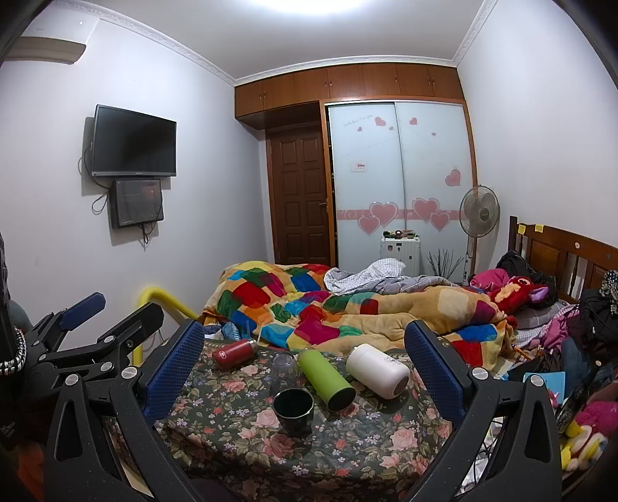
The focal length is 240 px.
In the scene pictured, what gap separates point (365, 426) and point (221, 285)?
98.8 cm

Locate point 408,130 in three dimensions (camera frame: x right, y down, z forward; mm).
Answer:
(1049, -1216, 1936)

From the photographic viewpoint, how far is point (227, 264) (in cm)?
237.3

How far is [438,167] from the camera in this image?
193.4 centimetres

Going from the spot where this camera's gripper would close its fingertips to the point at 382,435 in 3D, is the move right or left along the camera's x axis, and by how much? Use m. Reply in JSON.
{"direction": "right", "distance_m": 0.150}

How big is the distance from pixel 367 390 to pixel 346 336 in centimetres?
34.8

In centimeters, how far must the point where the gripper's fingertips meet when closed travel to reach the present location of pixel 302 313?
90.5

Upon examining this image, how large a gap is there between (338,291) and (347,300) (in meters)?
0.13

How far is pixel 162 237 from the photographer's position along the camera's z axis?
1.50m

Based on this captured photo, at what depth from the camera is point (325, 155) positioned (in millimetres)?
2224

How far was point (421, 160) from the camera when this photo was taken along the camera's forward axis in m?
1.98

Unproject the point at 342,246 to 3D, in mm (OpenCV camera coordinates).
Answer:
(422, -85, 2423)

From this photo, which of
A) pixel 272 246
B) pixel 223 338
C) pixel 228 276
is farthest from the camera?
pixel 272 246

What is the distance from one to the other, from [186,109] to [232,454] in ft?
7.30

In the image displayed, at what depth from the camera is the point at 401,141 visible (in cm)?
199.1

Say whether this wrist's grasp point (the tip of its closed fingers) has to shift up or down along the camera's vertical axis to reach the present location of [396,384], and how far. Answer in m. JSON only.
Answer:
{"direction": "down", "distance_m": 0.214}

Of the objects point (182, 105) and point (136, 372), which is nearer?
point (136, 372)

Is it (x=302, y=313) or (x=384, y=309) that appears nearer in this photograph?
(x=384, y=309)

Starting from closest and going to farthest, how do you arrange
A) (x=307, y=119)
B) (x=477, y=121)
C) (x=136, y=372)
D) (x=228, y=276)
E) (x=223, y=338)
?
1. (x=136, y=372)
2. (x=223, y=338)
3. (x=228, y=276)
4. (x=477, y=121)
5. (x=307, y=119)

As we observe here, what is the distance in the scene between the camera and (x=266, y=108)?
224.4 cm

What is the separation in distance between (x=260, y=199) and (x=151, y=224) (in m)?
1.85

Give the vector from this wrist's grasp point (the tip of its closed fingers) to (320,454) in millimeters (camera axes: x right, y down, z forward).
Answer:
(33, 316, 182)

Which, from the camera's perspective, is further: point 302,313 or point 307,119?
point 307,119

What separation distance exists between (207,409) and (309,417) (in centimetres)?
25.1

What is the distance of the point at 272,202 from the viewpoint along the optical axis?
10.346 ft

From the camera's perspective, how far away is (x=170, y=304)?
4.940 feet

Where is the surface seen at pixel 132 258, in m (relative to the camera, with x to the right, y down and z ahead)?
(-1.069, 0.024, 1.241)
